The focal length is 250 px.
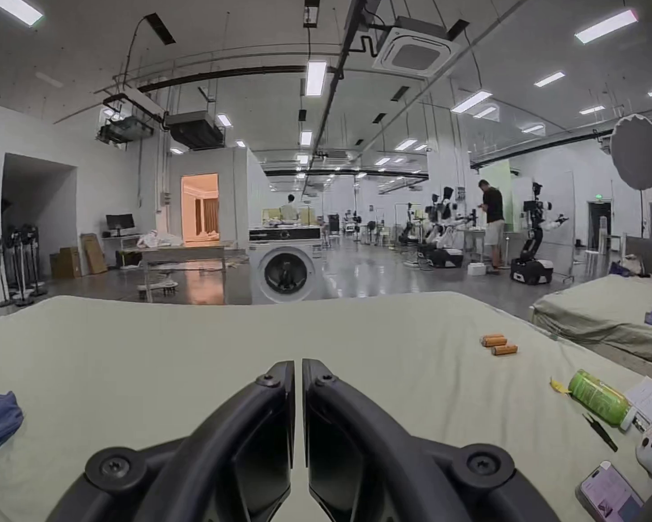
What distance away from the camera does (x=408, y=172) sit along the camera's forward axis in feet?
27.363

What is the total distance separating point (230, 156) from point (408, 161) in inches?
237.24

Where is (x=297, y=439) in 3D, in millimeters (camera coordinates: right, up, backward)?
(-37, -265, -318)

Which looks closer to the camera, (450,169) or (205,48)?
(205,48)

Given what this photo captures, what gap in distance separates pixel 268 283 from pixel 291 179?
6.766 m

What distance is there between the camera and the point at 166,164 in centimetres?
575.0

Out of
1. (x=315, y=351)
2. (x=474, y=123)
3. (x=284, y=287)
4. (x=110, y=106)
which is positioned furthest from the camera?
(x=474, y=123)

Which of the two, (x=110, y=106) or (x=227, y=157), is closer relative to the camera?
(x=110, y=106)

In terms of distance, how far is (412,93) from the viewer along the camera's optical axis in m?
6.882

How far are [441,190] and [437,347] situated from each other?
22.454 feet

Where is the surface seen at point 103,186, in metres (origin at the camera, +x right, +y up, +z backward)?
(-5.068, 1.701, -4.157)

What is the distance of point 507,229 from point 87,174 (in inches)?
343.19

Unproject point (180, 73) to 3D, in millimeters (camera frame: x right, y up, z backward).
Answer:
(-3655, 4860, -4649)

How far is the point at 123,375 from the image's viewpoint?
39.8 cm

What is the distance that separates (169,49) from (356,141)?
7.485 meters

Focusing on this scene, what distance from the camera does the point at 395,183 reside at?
8113 mm

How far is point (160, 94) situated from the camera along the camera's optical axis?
4684mm

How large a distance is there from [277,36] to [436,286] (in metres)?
5.986

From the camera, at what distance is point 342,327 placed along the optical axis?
0.739 metres

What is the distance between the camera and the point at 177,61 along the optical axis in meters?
4.217

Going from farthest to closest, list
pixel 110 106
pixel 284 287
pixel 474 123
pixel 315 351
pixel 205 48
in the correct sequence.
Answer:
pixel 474 123 > pixel 205 48 > pixel 110 106 > pixel 284 287 > pixel 315 351

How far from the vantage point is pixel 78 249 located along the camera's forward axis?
3467 millimetres
